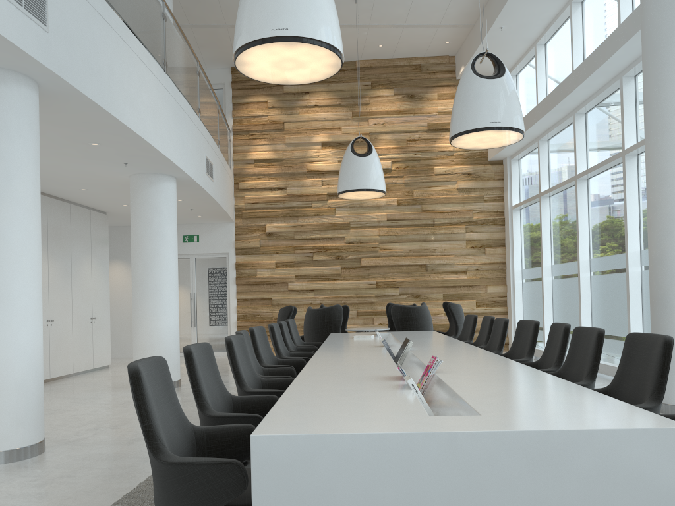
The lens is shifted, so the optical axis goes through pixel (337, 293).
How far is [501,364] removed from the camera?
400 cm

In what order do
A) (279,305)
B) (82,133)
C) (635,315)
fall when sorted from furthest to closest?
(279,305)
(635,315)
(82,133)

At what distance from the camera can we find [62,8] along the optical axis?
4874 millimetres

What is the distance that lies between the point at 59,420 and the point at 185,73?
17.4 ft

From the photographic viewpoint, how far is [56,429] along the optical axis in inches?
227

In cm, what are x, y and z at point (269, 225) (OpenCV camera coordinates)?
(-157, -156, 1343)

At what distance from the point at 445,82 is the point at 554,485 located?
1257 cm

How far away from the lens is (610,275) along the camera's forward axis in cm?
894

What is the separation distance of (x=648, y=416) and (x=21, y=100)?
4918mm

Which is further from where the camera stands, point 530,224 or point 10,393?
point 530,224

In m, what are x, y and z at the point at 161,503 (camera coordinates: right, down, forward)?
(-0.67, 0.80, 2.23)

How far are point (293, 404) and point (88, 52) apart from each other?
4.34 m

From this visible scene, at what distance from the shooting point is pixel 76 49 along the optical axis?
200 inches

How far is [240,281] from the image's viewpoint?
13460 mm

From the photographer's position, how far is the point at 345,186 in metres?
10.1

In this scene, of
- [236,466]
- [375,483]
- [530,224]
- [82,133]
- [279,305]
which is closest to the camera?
[375,483]

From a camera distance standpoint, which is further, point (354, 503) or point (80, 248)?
point (80, 248)

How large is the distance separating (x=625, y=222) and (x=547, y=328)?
11.5 ft

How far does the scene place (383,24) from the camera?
11652 mm

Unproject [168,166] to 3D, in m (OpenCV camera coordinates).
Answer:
(-2.31, -1.73, 7.97)

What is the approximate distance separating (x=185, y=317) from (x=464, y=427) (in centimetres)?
1232

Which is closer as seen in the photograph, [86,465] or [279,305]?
[86,465]

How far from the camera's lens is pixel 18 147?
184 inches
